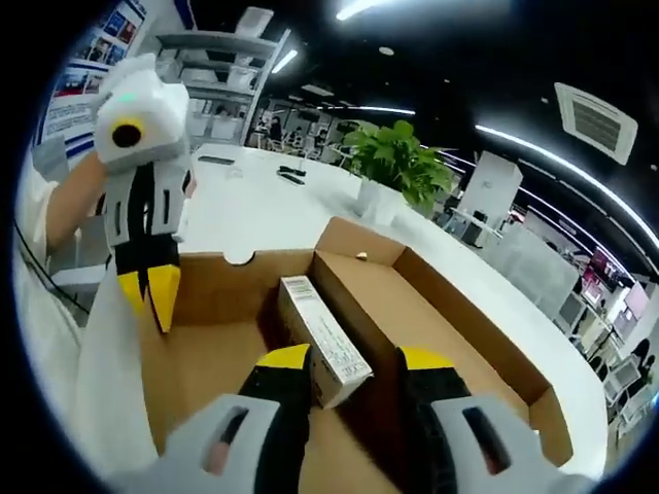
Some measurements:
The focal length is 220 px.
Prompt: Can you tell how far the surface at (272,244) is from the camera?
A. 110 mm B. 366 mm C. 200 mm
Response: B.

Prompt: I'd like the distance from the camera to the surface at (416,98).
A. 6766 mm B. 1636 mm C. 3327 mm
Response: C.

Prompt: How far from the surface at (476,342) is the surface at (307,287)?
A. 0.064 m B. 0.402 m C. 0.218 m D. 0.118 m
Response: C.

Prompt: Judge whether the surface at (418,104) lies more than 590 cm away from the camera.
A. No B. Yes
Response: A.

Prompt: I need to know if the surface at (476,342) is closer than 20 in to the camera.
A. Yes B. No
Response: A.

